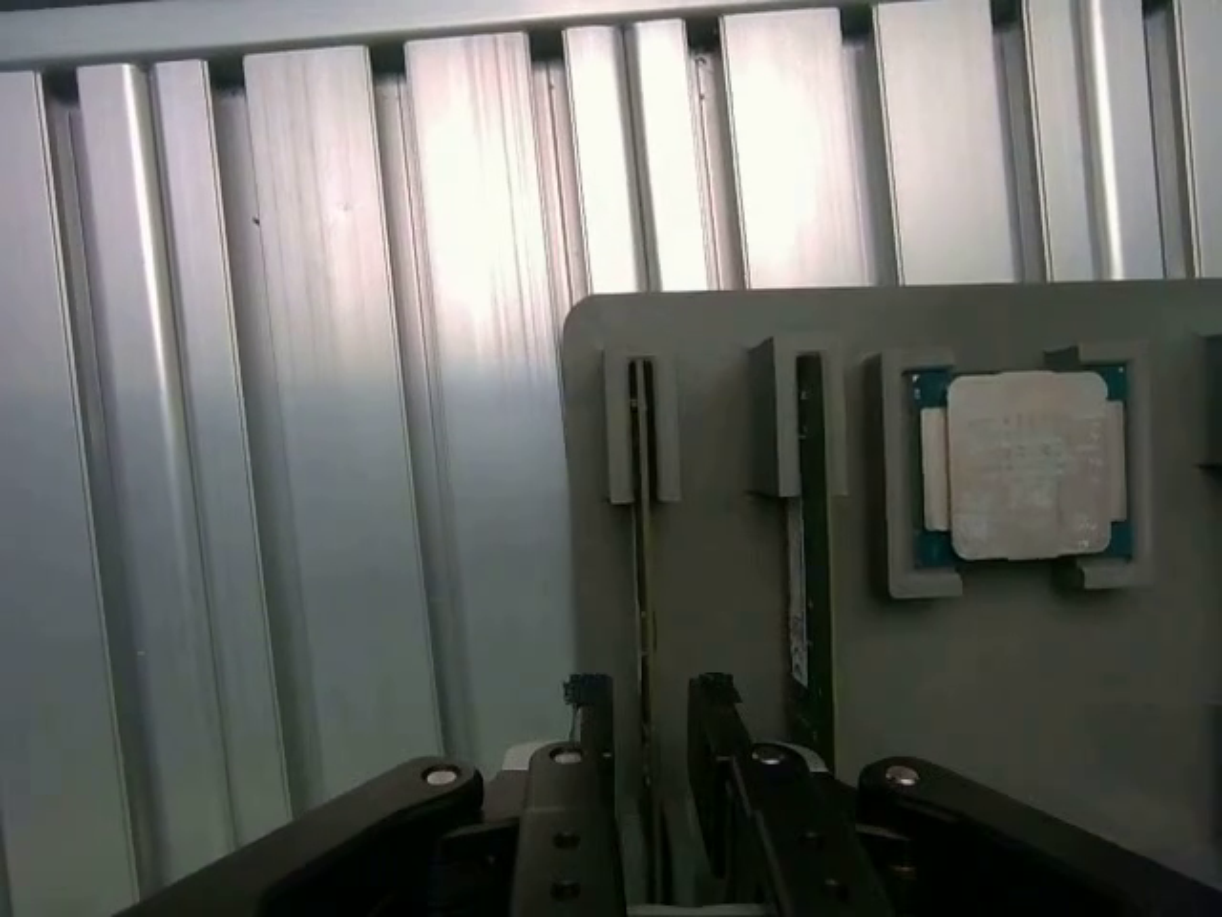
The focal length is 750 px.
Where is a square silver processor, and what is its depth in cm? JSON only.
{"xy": [1033, 463], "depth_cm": 17.3}
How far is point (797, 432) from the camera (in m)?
0.162
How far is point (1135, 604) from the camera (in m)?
0.188
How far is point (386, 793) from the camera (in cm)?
9.4
